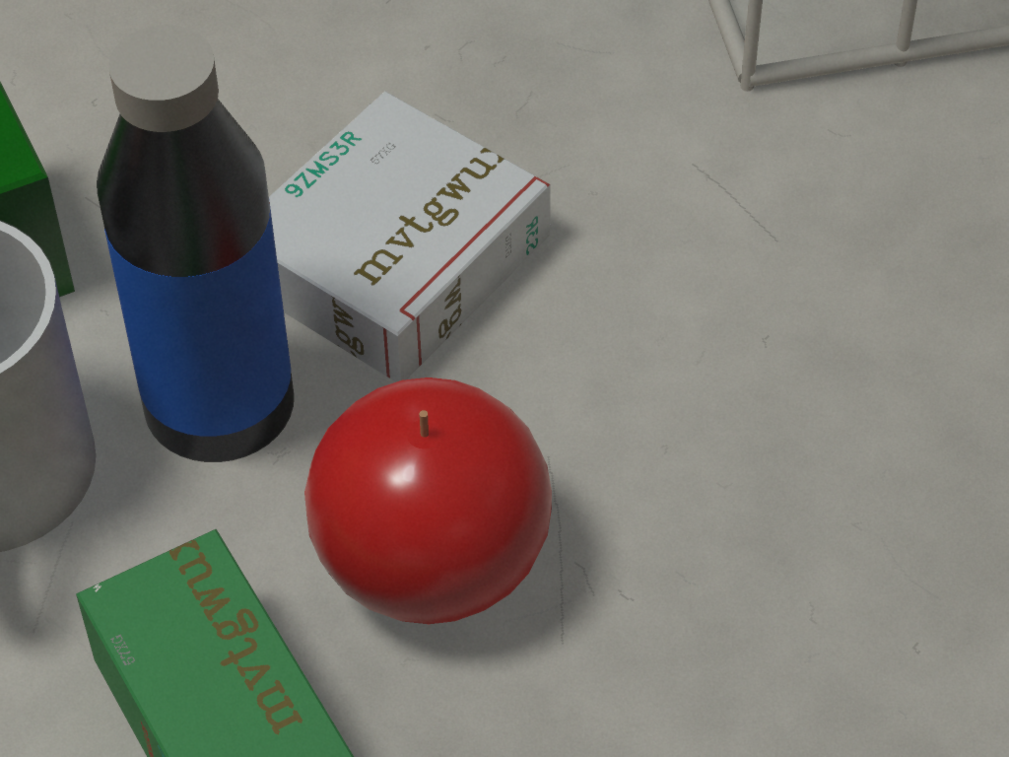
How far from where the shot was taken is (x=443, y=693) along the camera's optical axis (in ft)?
2.474

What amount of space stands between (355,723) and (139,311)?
144 millimetres

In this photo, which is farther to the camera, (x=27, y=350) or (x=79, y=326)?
(x=79, y=326)

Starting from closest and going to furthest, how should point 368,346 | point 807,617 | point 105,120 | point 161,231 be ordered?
point 161,231 → point 807,617 → point 368,346 → point 105,120

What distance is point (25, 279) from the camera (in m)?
0.771

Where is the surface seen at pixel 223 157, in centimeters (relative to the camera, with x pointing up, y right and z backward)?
(6.5, -8.2, -71.2)

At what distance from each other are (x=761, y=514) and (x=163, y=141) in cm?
23.3

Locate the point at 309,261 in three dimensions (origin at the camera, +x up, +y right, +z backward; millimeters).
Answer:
(39, -66, -823)

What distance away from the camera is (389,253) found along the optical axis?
0.825m

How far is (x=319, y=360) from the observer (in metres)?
0.833

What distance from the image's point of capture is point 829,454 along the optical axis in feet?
2.650

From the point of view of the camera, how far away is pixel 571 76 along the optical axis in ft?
2.999

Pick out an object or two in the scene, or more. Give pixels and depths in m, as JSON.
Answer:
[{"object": "bottle", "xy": [193, 252], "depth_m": 0.723}]

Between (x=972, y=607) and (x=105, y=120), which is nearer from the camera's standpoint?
(x=972, y=607)

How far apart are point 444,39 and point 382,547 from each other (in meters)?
0.272

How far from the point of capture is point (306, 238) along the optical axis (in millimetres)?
829

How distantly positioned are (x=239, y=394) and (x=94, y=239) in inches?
4.65

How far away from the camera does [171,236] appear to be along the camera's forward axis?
28.23 inches
